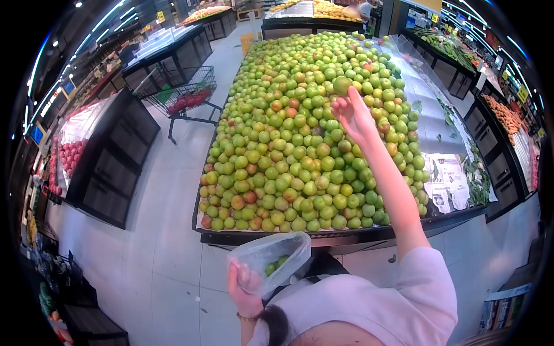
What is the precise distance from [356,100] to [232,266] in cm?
38.4

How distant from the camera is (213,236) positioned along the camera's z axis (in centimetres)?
57.4

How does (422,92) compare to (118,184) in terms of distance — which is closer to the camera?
(422,92)

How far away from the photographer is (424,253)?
0.639 feet

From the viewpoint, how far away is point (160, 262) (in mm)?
1253

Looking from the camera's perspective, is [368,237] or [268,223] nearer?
[268,223]

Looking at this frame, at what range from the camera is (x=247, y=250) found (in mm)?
322

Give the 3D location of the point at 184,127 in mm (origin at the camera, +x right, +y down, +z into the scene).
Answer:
(-1208, -660, 1958)

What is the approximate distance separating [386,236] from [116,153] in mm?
2408

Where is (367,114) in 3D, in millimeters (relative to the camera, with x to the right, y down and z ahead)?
(170, -126, 299)

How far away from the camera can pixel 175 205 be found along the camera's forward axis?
1.47 metres

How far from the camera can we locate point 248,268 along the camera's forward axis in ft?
0.96

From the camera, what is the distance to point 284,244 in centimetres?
47.0

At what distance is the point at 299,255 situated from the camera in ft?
1.39

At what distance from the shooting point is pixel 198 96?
1428 millimetres

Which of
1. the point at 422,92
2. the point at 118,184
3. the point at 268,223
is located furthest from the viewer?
the point at 118,184

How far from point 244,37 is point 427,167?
2780 mm

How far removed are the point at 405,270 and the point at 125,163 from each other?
2.33 m

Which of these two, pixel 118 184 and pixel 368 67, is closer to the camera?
pixel 368 67

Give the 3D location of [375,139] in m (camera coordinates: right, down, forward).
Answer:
(0.186, -0.076, 0.304)

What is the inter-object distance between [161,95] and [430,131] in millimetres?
2142

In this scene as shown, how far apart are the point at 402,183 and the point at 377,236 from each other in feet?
1.13

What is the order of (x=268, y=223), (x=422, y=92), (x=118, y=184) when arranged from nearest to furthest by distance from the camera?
(x=268, y=223)
(x=422, y=92)
(x=118, y=184)
